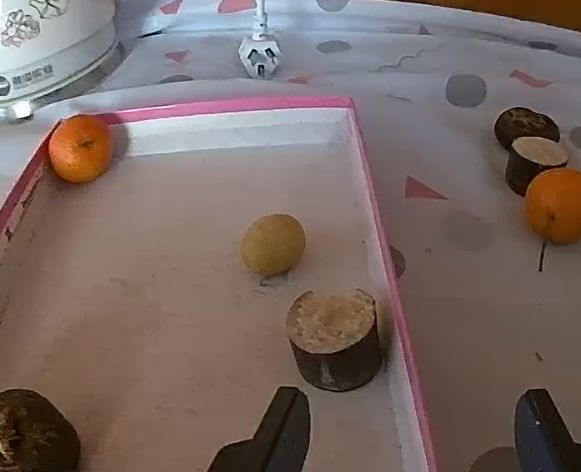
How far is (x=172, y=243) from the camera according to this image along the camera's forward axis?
252mm

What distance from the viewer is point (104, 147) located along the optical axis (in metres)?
0.288

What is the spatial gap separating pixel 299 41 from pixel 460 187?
23.8 centimetres

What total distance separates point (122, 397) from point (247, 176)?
0.474 feet

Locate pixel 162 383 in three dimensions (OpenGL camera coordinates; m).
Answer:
(-0.052, -0.057, -0.193)

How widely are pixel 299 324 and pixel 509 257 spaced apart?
0.124m

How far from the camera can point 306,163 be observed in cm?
29.3

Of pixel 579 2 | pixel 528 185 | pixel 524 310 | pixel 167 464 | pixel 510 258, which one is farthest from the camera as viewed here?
pixel 579 2

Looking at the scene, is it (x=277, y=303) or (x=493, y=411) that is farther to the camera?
(x=277, y=303)

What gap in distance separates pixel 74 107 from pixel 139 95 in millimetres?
55

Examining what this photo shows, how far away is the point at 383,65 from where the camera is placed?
404 mm

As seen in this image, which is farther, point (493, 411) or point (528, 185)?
point (528, 185)

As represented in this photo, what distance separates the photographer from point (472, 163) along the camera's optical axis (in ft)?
0.987

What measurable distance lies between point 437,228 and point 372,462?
0.439ft

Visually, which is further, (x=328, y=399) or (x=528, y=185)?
(x=528, y=185)

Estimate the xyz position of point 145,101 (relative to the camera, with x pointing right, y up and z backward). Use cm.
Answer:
(-10.5, 9.4, -34.4)

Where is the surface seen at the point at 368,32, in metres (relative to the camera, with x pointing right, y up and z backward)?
(0.066, 0.194, -0.455)

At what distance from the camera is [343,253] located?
0.240 m

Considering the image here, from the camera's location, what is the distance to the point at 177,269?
23.8 cm

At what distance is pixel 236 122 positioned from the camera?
1.000ft

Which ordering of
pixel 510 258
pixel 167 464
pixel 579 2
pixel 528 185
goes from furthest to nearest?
pixel 579 2
pixel 528 185
pixel 510 258
pixel 167 464

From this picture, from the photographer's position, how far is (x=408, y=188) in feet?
0.924

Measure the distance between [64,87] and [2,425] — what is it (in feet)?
1.043
